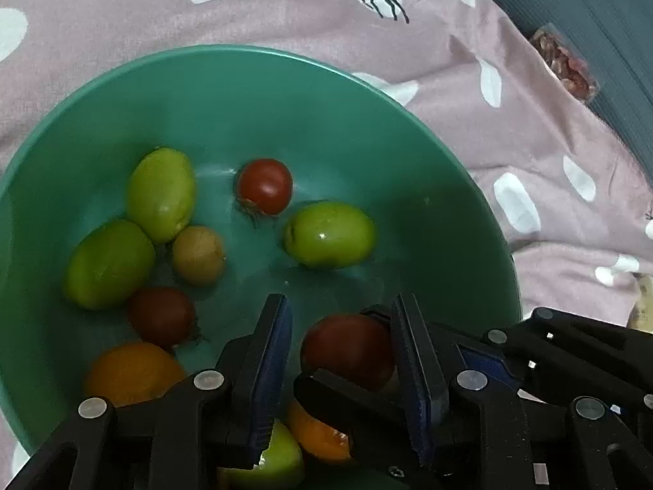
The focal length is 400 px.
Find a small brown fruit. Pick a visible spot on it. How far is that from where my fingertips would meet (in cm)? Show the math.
Where the fingertips would meet: at (345, 305), depth ≈ 13.1 cm
Small brown fruit: at (199, 255), depth ≈ 17.0 cm
Ahead = object depth − fingertip depth = 17.0 − 13.1 = 3.9 cm
Right of the fingertips ≈ -6.6 cm
Down from the fingertips ≈ -1.1 cm
Total distance = √(ahead² + right² + down²) = √(3.9² + (-6.6)² + (-1.1)²) = 7.7 cm
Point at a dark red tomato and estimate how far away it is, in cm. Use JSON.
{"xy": [345, 352], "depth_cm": 10.8}
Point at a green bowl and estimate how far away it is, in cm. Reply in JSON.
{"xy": [26, 213], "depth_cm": 10.8}
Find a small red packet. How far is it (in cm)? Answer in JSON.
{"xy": [566, 63], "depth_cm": 46.8}
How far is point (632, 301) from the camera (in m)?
0.38
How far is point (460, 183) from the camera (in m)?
0.18
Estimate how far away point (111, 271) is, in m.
0.14
